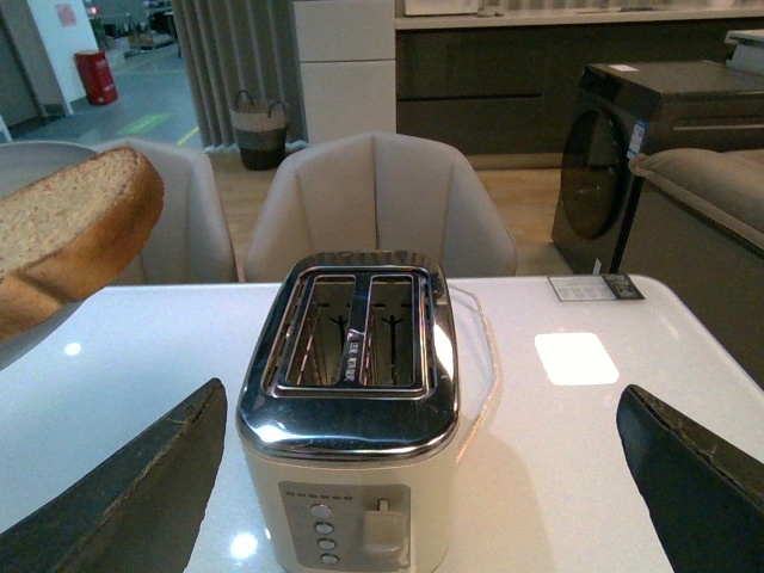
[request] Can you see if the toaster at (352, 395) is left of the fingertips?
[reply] yep
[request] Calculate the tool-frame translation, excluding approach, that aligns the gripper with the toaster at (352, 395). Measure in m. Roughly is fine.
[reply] 0.03 to the left and 0.14 down
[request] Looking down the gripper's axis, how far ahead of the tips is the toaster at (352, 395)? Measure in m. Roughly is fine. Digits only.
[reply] 0.16
